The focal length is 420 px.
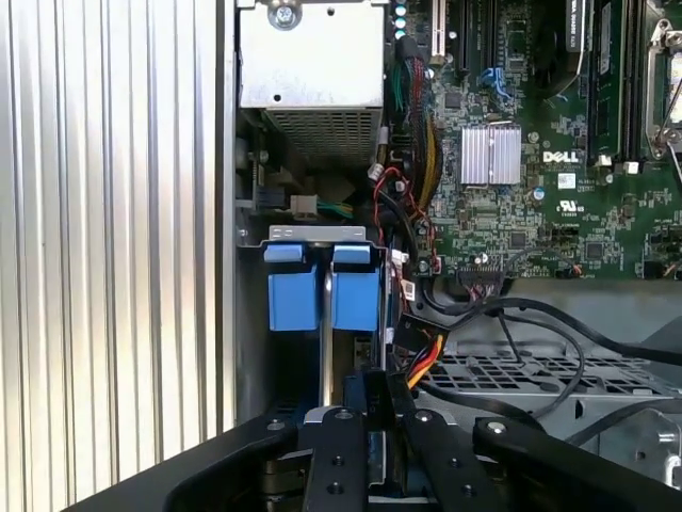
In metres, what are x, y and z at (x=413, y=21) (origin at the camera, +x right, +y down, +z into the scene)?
(0.056, -0.181, 0.315)

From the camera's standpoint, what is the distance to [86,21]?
348mm

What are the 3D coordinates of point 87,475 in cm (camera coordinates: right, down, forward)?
(-21.7, 18.3, 35.9)

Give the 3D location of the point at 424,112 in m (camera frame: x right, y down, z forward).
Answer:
(0.051, -0.089, 0.252)

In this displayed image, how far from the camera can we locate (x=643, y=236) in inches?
12.59

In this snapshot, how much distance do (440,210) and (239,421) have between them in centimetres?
20.8

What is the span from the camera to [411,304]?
13.29 inches

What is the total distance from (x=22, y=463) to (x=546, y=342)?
0.453m

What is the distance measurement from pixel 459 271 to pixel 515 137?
0.355 ft

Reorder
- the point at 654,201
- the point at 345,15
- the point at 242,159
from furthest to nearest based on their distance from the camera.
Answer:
the point at 654,201 → the point at 242,159 → the point at 345,15

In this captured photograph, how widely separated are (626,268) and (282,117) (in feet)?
0.939

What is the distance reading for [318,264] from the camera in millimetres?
204

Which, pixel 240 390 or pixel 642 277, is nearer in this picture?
pixel 240 390

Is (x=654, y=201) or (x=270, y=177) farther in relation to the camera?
(x=654, y=201)

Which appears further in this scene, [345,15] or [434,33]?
[434,33]

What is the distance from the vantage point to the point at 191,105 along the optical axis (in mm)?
348

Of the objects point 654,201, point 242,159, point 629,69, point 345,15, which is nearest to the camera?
point 345,15

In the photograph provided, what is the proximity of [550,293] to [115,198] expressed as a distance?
364 mm

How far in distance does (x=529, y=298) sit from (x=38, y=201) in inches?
16.33

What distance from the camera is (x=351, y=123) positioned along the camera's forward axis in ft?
0.666

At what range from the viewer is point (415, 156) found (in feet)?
0.867

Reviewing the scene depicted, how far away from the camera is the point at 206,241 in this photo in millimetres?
351

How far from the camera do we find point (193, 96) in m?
0.347
